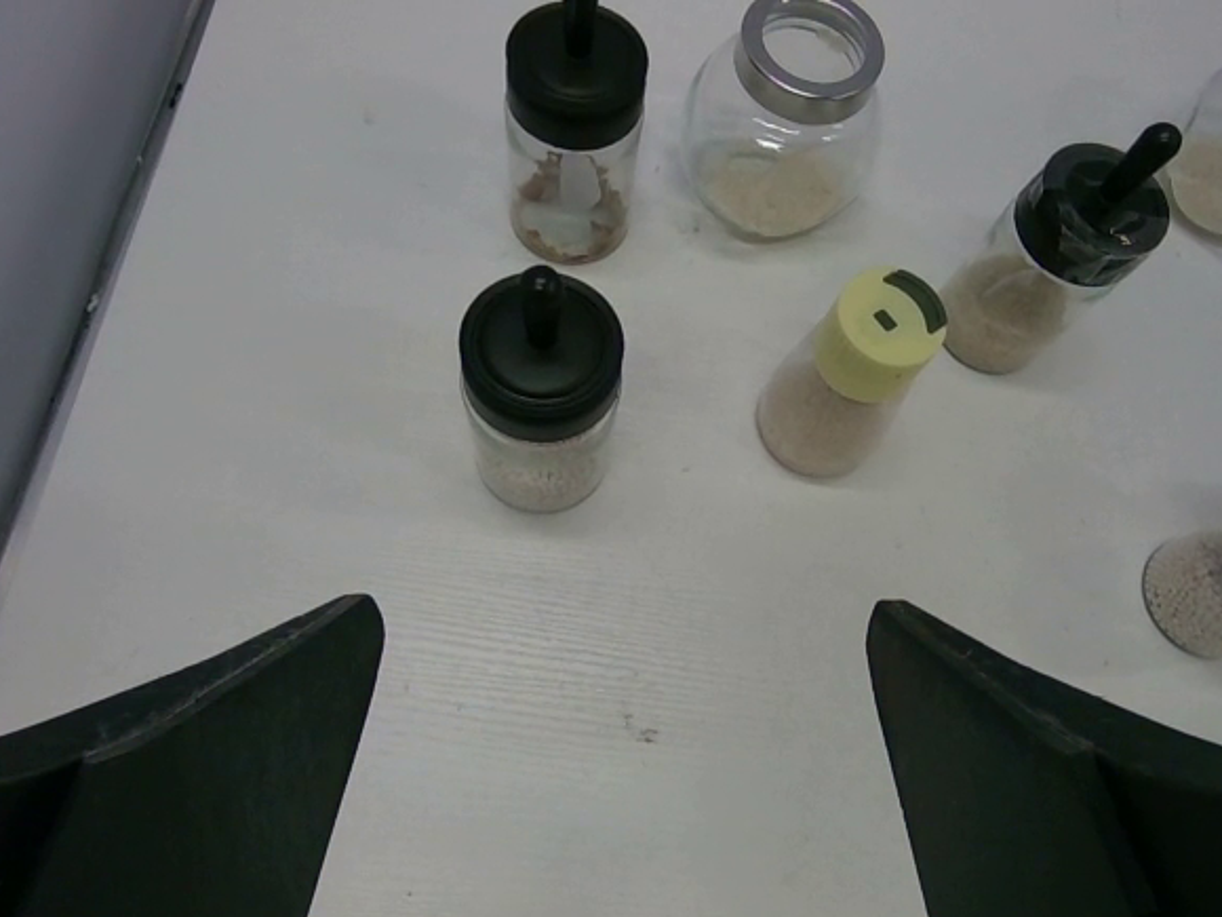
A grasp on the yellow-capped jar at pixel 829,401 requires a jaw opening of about 4.9 centimetres.
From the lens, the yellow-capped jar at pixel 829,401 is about 35.6 centimetres away.
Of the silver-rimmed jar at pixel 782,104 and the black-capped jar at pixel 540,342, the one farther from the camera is the silver-rimmed jar.
